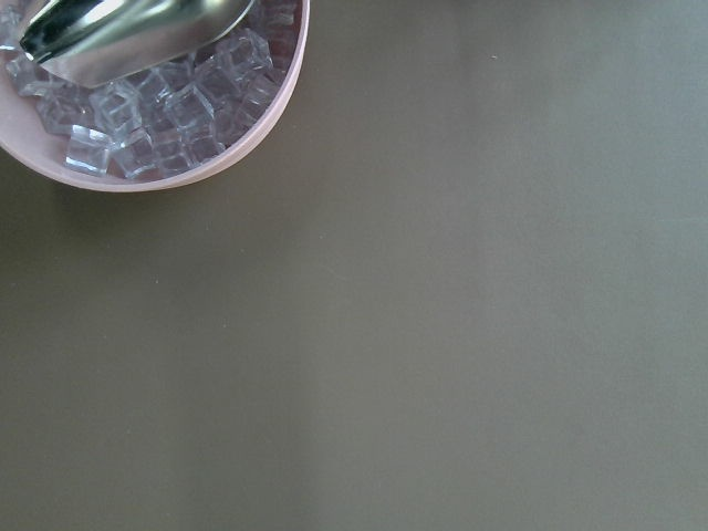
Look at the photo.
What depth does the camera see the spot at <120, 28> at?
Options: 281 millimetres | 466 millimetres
281 millimetres
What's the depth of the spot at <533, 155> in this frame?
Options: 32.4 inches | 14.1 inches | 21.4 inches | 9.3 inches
14.1 inches
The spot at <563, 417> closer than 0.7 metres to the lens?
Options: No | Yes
Yes
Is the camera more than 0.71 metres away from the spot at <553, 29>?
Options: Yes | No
No
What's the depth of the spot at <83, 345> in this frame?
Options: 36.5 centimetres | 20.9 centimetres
36.5 centimetres
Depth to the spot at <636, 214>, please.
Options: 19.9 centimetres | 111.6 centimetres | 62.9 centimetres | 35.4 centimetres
35.4 centimetres
